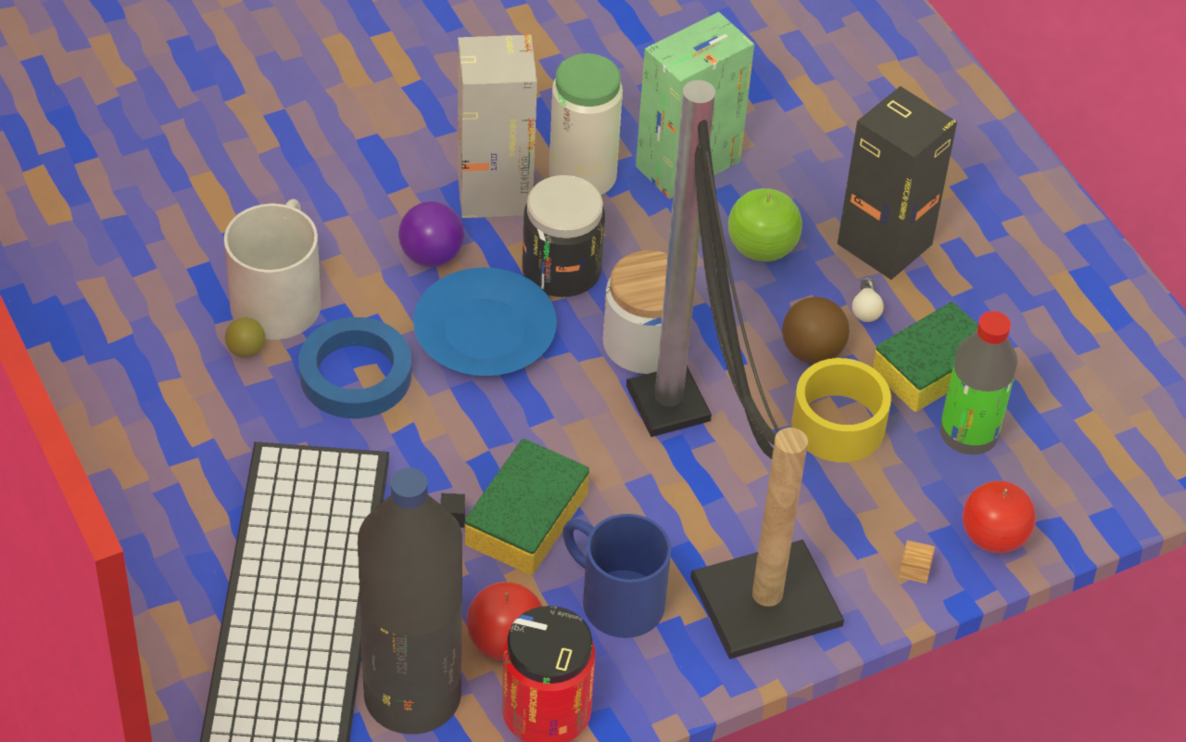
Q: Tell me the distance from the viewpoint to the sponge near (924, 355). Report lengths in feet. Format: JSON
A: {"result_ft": 8.8}
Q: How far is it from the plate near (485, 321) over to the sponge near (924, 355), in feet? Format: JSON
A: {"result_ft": 1.4}
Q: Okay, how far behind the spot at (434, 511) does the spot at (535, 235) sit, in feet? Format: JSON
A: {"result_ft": 1.5}
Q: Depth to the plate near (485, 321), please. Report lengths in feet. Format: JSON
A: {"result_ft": 9.0}
